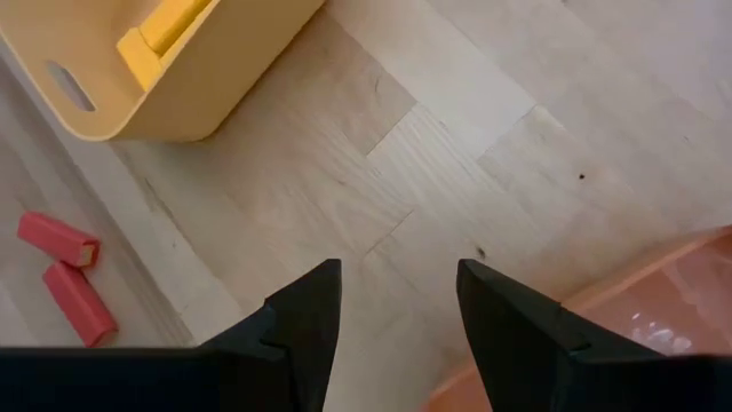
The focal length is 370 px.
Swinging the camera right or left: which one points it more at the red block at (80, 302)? left
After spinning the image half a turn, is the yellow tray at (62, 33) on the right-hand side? yes
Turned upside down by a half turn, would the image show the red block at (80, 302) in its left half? no
